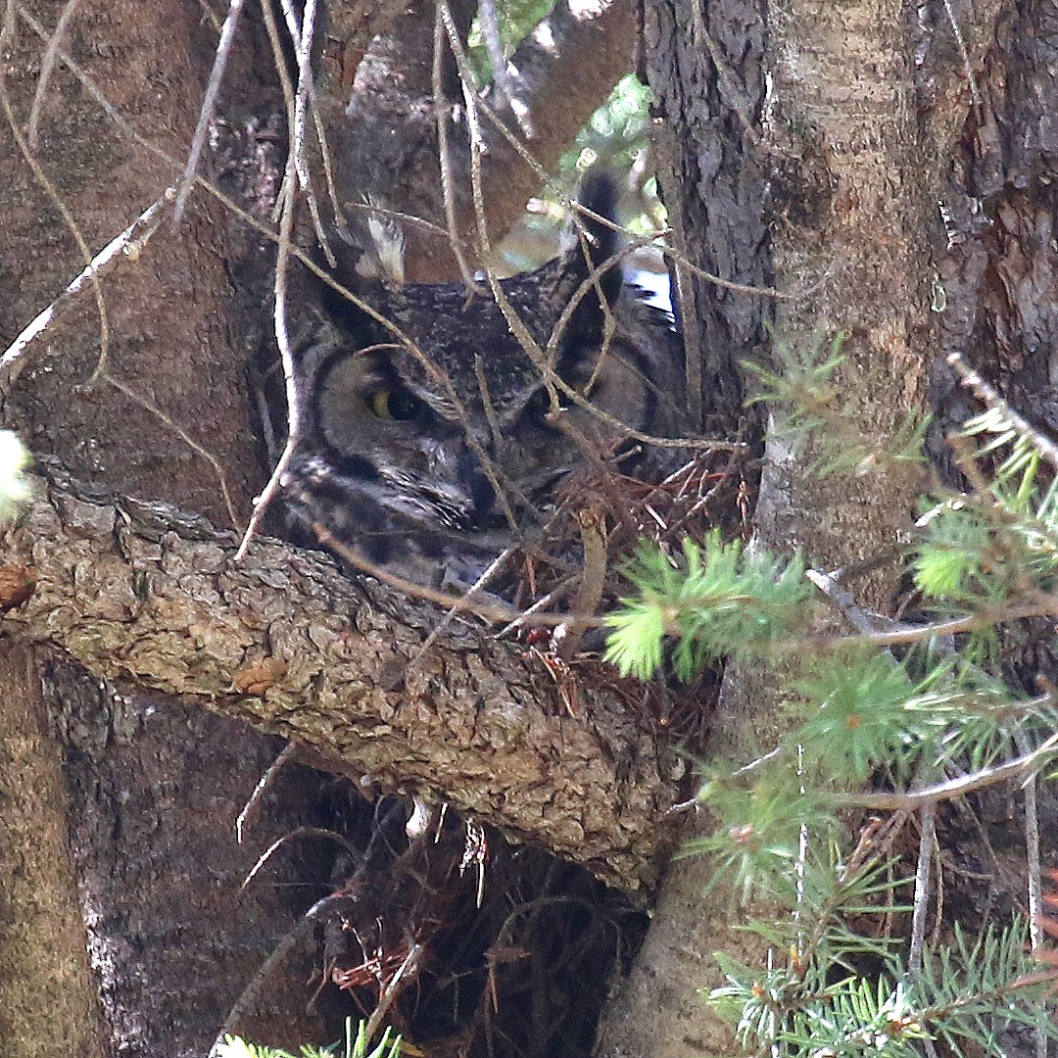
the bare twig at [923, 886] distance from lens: 81.5 cm
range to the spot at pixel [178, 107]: 114.4 cm
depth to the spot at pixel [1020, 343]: 102.4 cm
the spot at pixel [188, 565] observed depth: 90.3 cm
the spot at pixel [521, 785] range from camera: 94.8 cm
